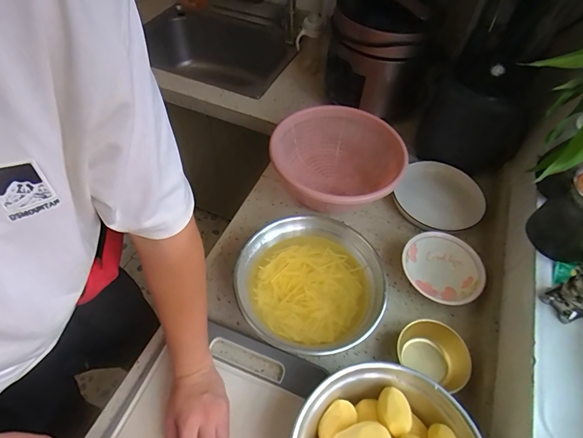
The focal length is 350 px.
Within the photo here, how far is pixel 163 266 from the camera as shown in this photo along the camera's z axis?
16.11 inches

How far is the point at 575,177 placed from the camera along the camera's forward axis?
50.6cm

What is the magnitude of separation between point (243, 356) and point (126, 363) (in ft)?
1.753

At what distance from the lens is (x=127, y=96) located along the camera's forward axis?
26.1cm

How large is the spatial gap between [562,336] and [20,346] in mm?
676

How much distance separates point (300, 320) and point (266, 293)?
78 millimetres

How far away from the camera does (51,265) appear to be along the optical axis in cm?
32.5

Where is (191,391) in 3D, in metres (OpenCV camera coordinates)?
(-0.142, 0.244, 0.488)

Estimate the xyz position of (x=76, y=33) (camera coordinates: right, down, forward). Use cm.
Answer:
(-13.5, -11.6, 21.9)

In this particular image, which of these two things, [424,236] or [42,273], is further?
[424,236]

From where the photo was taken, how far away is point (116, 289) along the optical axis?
96.0cm

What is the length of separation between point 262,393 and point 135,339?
568 millimetres

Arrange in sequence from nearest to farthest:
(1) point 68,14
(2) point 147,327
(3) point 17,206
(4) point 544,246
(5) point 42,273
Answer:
1. (1) point 68,14
2. (3) point 17,206
3. (5) point 42,273
4. (4) point 544,246
5. (2) point 147,327

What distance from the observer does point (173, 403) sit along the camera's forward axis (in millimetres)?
490

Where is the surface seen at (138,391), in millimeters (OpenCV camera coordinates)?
(-241, 271, 541)

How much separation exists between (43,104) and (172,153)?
132 millimetres

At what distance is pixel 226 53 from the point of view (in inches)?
51.03

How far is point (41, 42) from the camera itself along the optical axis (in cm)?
21.1

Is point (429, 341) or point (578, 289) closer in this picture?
point (578, 289)

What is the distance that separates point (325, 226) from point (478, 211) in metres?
0.382

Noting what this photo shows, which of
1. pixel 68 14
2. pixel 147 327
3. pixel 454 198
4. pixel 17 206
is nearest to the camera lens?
pixel 68 14

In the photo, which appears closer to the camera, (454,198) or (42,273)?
(42,273)

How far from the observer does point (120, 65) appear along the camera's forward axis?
0.821 ft
